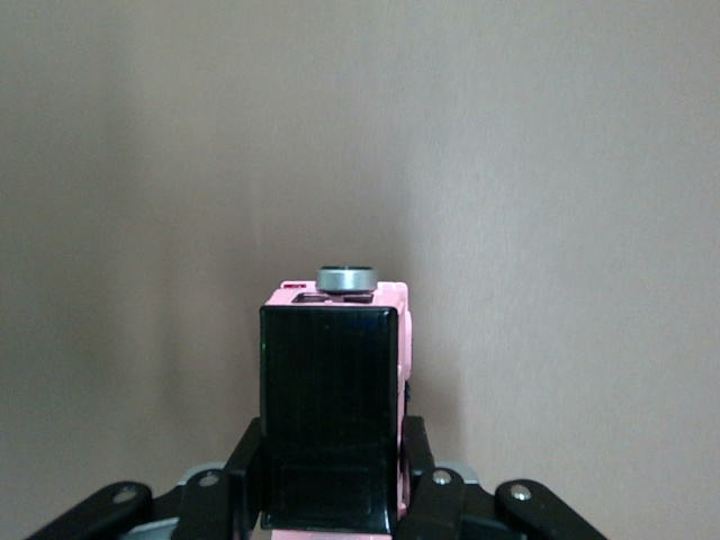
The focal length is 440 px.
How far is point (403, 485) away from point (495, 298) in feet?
0.27

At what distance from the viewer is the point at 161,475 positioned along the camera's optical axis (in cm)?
18.8

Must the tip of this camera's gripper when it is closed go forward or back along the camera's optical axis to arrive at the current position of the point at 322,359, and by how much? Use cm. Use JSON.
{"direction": "back", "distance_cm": 3.7}

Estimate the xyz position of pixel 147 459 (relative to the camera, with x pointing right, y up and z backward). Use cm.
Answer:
(-9.4, -8.1, -18.9)

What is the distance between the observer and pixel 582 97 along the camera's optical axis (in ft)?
0.57

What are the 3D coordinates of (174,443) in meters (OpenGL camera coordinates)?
(-0.082, -0.073, -0.188)

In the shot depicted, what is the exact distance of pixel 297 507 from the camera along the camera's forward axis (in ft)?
0.42

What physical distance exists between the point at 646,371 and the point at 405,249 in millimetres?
110

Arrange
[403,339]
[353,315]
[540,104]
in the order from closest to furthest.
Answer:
[353,315]
[403,339]
[540,104]

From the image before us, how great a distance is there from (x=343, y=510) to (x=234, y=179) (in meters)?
0.13

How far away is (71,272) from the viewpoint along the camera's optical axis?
18.9cm

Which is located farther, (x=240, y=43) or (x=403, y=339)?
(x=240, y=43)

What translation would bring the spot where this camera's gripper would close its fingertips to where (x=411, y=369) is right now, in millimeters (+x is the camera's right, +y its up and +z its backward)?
(30, 23, -17)

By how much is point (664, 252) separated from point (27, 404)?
0.914ft

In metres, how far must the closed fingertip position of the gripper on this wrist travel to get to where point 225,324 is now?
0.07

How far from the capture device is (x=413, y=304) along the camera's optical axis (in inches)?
7.11

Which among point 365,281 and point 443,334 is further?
point 443,334

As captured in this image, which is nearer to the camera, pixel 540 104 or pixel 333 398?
pixel 333 398

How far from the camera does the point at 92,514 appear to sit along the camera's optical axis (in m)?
0.10

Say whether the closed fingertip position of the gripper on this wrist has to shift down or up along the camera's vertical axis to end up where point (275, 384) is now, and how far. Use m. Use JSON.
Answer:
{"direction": "up", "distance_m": 0.030}

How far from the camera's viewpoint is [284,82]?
7.16 inches

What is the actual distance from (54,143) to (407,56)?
15.7 centimetres

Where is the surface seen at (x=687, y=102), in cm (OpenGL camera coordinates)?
(12.9, 6.9, -17.2)

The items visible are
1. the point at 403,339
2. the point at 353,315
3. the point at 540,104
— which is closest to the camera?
the point at 353,315

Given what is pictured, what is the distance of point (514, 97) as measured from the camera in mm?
176

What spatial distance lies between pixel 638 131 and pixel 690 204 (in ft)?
0.12

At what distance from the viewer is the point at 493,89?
177mm
